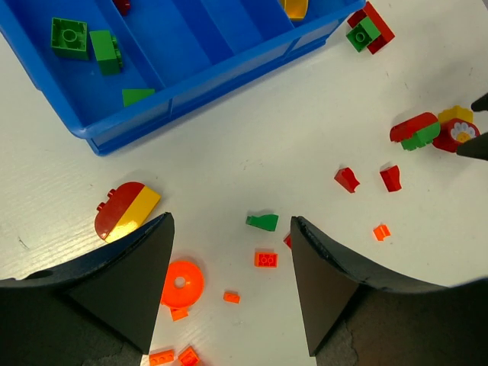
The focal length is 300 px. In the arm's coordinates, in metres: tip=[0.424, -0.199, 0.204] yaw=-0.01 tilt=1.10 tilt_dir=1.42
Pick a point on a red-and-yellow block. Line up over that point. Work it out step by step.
Red-and-yellow block: at (131, 202)
Where the gripper would land: (190, 232)
Gap right in the picture ≈ -0.061 m
Gap up in the picture ≈ 0.026 m
Picture right, in the arm's axes = (cos(yaw), sin(yaw)) = (cos(-0.01), sin(-0.01)) = (1.000, -0.010)
Picture up, in the arm's axes = (-sin(yaw), cos(yaw)) = (0.010, 1.000)
Move = gap right × picture right + gap up × picture up = -0.061 × (1.000, -0.010) + 0.026 × (0.010, 1.000) = (-0.061, 0.027) m
Target = tip + move = (0.424, -0.199) + (-0.061, 0.027) = (0.363, -0.172) m
Length of the move = √((-0.061)² + 0.027²) = 0.067 m
Lined up before moving (within 0.02 m)? 0.067 ≥ 0.02, so no
